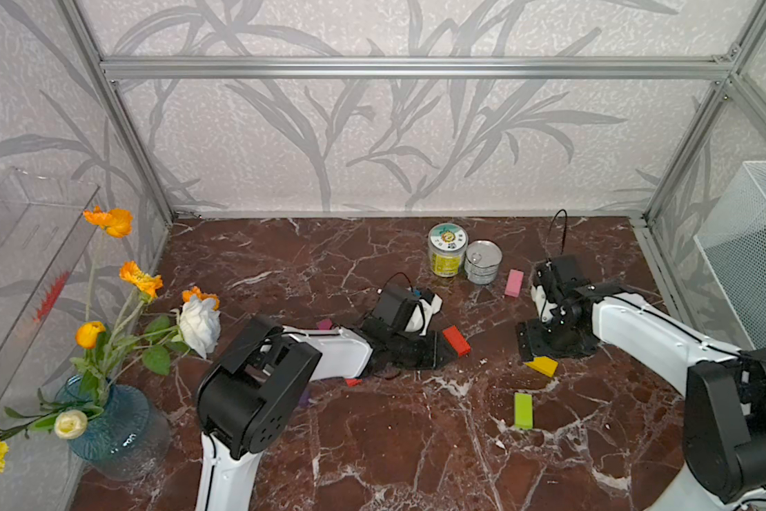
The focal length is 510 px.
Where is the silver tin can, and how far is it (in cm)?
(483, 256), 107.7 cm
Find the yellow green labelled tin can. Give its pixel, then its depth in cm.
(446, 240), 107.2 cm
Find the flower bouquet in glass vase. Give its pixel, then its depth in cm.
(111, 431), 78.9 cm
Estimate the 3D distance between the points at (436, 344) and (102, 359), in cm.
50.2
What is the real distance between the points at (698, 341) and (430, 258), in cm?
62.2
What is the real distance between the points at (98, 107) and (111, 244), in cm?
27.1
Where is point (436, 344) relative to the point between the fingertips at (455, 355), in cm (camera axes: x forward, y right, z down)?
-9.2, -4.5, -3.6
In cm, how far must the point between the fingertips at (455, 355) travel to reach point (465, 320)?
11.1
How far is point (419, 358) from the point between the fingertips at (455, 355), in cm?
11.5
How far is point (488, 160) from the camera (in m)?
1.160
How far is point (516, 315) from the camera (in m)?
1.052
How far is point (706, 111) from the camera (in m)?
1.024
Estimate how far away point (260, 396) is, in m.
0.535
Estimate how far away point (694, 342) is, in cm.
54.2
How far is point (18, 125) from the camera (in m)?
0.785
